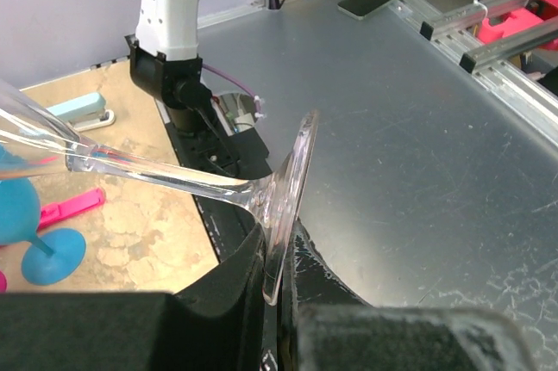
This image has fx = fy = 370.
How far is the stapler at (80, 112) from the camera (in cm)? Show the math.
Actual size ≈ 5.2 cm
Endpoints: (76, 98), (86, 129)
Size in the image = sqrt((86 - 76)^2 + (129 - 98)^2) = 33 px
Distance from the camera = focal length * actual size / size in the image = 370 * 5.2 / 33 = 58.3 cm
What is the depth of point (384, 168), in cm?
52.6
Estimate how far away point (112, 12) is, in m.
0.683
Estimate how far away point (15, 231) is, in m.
0.359
